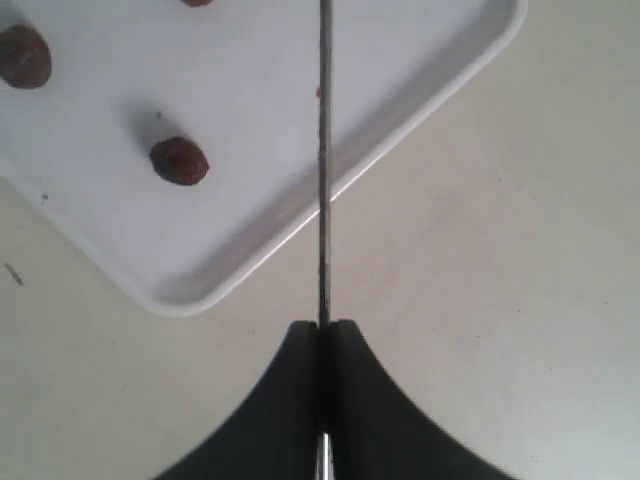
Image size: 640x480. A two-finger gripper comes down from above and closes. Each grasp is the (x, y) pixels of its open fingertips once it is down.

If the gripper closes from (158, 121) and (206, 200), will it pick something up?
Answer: Yes

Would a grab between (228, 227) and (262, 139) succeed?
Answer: No

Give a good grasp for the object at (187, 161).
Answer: [[159, 117], [205, 203]]

